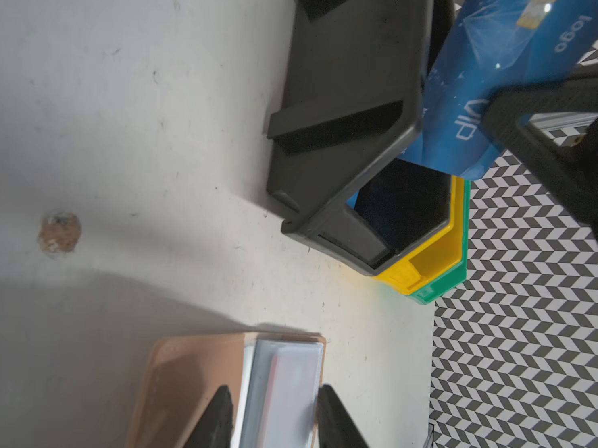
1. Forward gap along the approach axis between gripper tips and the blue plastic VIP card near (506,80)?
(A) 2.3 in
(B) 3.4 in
B
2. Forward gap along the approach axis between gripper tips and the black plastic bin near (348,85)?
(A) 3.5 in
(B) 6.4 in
A
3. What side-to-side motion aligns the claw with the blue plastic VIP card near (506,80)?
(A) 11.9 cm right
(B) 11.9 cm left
A
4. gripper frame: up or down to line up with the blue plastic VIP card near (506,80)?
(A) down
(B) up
B
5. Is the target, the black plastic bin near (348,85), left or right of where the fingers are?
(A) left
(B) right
B
